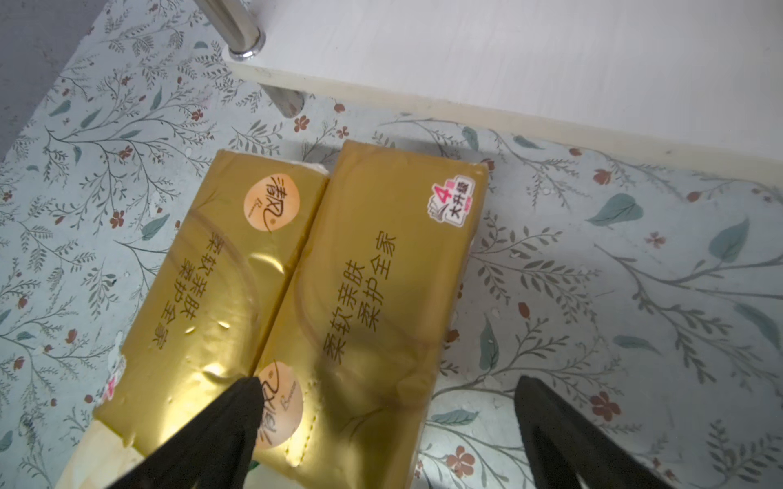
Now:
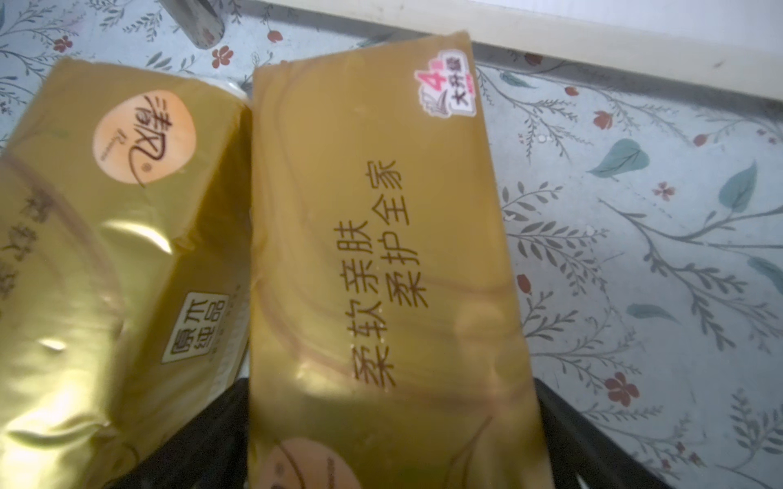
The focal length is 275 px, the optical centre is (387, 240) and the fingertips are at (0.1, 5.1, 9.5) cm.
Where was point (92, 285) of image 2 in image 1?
[243, 291]
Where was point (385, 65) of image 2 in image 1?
[418, 172]
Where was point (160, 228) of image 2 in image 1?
[278, 258]
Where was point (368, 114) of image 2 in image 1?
[393, 201]
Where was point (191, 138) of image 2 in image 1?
[297, 202]
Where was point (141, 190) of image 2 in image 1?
[269, 235]
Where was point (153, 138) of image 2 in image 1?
[276, 203]
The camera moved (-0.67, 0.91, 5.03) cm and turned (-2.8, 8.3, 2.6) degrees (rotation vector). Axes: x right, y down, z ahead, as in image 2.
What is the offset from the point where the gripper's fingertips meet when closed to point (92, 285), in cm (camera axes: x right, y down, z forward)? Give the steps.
Match in image 1: (243, 291)
Lens distortion: small
Without the rotation = (243, 291) rotated by (2.8, -8.3, -2.6) degrees = (192, 289)
Shift in x = 192 - 92 = 100 px
Pixels from centre = 192 - 387 = -195 px
Depth = (focal length * move right - pixels from centre * move ahead) / shift = (275 * (-0.67) - (-195) * 5.03) / 100 = (-184.25 - (-980.85)) / 100 = 796.6 / 100 = 8.0 cm
Right of the camera = (x - centre x) * depth / focal length = (92 - 387) * 8.0 / 275 = -8.6 cm
Down from the camera = (y - centre y) * depth / focal length = (285 - 240) * 8.0 / 275 = 1.3 cm
Offset = (right, down, depth) - fingertips = (-8.6, 1.3, 8.0) - (0.1, 5.1, 9.5) = (-8.7, -3.8, -1.5) cm
Between the fingers? no
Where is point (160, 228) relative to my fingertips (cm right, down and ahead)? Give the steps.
Match in image 1: (278, 258)
Lens distortion: small
Without the rotation = (278, 258) rotated by (2.8, -8.3, -2.6) degrees = (230, 252)
Shift in x = 230 - 160 = 70 px
Pixels from centre = 230 - 387 = -157 px
Depth = (focal length * move right - pixels from centre * move ahead) / shift = (275 * (-0.67) - (-157) * 5.03) / 70 = (-184.25 - (-789.71)) / 70 = 605.46 / 70 = 8.6 cm
Right of the camera = (x - centre x) * depth / focal length = (160 - 387) * 8.6 / 275 = -7.1 cm
Down from the camera = (y - centre y) * depth / focal length = (228 - 240) * 8.6 / 275 = -0.4 cm
Offset = (right, down, depth) - fingertips = (-7.1, -0.4, 8.6) - (0.1, 5.1, 9.5) = (-7.2, -5.5, -0.9) cm
Between the fingers? no
